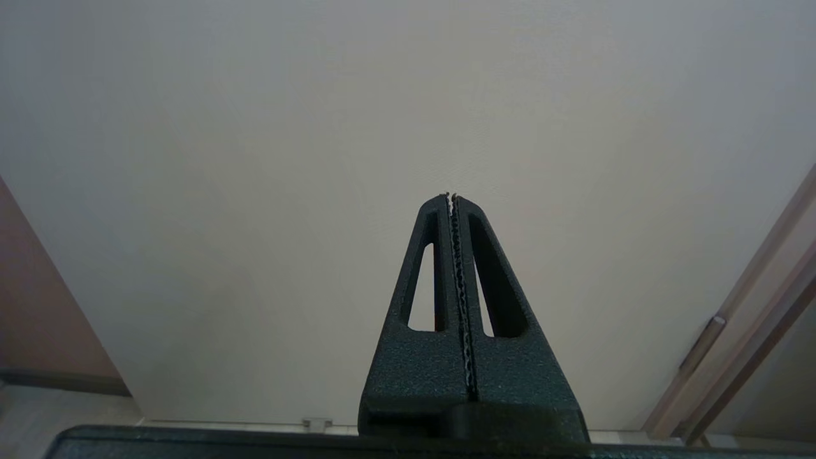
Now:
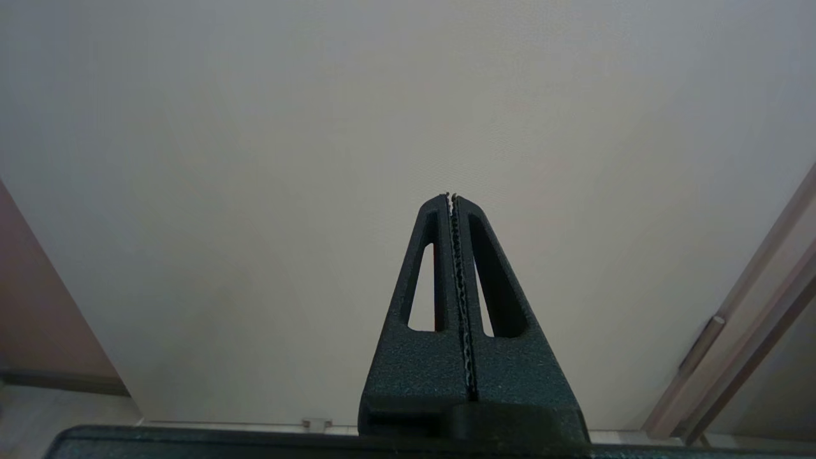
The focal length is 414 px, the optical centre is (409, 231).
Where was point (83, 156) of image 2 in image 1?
[84, 157]
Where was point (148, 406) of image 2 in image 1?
[149, 406]
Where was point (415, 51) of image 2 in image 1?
[415, 52]
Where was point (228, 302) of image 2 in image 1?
[228, 302]
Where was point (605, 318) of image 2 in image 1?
[605, 318]
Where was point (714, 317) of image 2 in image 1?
[714, 318]
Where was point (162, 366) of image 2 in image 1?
[163, 367]
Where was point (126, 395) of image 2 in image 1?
[127, 395]
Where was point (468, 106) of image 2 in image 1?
[468, 106]
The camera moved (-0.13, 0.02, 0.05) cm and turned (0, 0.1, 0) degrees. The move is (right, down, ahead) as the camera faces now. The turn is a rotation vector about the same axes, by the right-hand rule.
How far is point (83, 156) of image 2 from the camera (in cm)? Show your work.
In image 1: (84, 157)
Lens distortion: small
With the camera's turn undone = (84, 157) rotated by (0, -0.1, 0) degrees = (83, 157)
Disparity in y = 157 − 156 = 1 px, too small to triangulate
Depth ≈ 45.1 cm
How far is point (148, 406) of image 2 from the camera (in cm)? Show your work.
In image 1: (149, 406)
Lens distortion: small
With the camera's turn undone = (149, 406) rotated by (0, -0.1, 0) degrees = (148, 406)
Disparity in x = 148 − 148 = 0 px, too small to triangulate
Depth ≈ 74.0 cm
